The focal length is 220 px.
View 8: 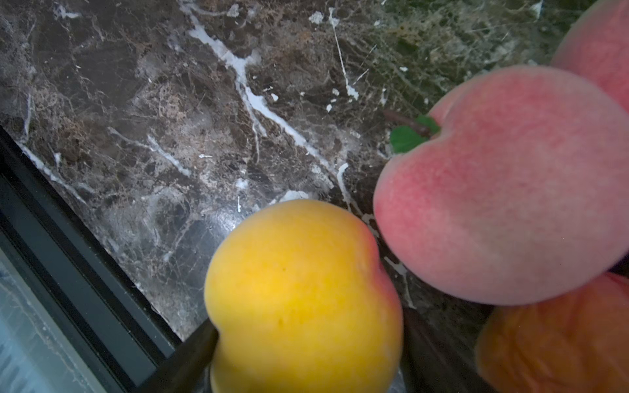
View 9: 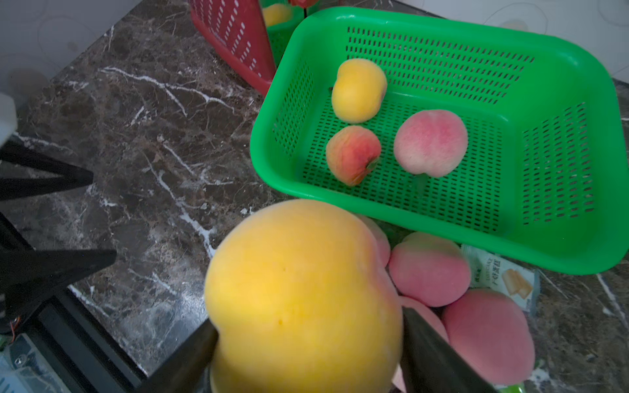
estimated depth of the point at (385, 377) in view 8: 7 cm
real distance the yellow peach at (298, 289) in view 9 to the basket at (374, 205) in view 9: 16 cm
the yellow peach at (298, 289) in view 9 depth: 7 cm
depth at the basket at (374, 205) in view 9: 22 cm
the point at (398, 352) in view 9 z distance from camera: 7 cm
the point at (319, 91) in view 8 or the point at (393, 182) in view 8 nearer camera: the point at (393, 182) in view 8
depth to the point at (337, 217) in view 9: 9 cm
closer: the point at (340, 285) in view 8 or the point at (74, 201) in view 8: the point at (340, 285) in view 8
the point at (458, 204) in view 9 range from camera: 31 cm
